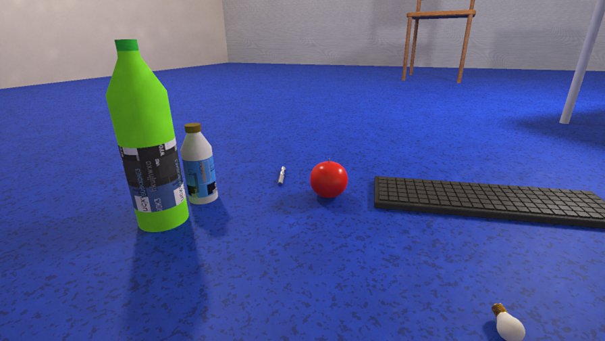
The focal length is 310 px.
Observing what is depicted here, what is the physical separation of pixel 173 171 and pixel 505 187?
65.6 cm

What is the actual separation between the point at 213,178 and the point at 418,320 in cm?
44.8

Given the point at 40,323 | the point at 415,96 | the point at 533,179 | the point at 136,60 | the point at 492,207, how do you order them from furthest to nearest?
the point at 415,96, the point at 533,179, the point at 492,207, the point at 136,60, the point at 40,323

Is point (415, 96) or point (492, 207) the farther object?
point (415, 96)

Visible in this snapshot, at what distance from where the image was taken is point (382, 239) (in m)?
0.52

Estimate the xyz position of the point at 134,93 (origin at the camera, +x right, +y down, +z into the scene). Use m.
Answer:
(-0.248, -0.114, 0.462)

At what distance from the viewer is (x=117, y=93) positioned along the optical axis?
0.46 metres

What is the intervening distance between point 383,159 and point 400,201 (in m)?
0.27

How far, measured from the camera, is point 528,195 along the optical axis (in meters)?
0.62

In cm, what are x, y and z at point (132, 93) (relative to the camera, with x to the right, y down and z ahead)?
(-25.0, -11.3, 46.1)

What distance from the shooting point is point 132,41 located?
0.46 m

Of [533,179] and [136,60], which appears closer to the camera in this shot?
[136,60]

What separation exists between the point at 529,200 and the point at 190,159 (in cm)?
65.3

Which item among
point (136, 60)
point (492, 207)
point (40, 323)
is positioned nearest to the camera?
point (40, 323)

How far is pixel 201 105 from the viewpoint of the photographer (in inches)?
62.19

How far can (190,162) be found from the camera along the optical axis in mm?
604

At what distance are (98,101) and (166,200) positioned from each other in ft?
5.15

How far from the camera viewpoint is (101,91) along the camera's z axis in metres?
2.09

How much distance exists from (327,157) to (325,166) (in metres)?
0.25

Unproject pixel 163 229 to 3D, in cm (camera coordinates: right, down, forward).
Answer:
(-24.5, 10.3, 55.1)

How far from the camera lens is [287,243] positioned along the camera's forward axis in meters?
0.51

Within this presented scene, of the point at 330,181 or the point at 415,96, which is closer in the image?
the point at 330,181

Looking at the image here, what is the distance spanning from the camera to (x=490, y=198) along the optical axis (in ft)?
2.00
